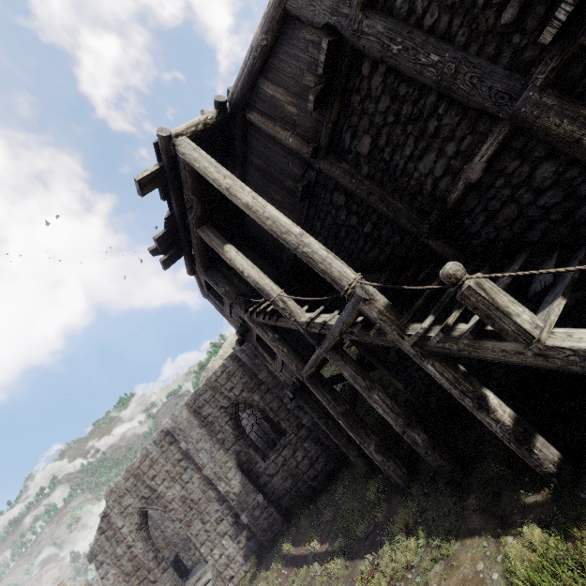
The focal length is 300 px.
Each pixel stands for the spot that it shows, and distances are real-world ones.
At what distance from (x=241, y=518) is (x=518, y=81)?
16913 millimetres

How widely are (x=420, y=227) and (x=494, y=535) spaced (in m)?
4.95

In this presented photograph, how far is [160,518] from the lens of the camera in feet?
78.8

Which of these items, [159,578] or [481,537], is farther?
[159,578]

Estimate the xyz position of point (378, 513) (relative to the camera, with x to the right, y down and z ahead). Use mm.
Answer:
(2391, 6178, 8363)

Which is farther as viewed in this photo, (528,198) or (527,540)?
(528,198)

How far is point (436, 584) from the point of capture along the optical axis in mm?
4587

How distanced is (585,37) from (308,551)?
14.1 m

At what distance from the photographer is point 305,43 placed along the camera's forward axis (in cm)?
563

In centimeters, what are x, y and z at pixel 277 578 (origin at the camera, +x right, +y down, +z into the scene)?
(-58, 1040, 1087)

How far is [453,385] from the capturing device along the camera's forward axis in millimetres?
4521

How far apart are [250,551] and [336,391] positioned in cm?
1044

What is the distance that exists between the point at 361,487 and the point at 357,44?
1224 cm

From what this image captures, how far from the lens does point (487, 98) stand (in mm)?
4025

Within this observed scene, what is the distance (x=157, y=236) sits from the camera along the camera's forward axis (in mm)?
8353

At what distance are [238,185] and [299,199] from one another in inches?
74.0

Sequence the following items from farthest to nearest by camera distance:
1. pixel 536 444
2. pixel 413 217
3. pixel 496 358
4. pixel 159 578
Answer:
pixel 159 578
pixel 413 217
pixel 536 444
pixel 496 358

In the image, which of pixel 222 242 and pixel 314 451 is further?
pixel 314 451

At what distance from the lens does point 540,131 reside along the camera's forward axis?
385 centimetres

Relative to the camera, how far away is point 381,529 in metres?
7.73

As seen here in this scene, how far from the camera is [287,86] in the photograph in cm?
642

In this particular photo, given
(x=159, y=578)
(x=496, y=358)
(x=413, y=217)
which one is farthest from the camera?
(x=159, y=578)

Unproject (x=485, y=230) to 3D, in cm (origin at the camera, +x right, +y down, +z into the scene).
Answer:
(329, -107, 514)
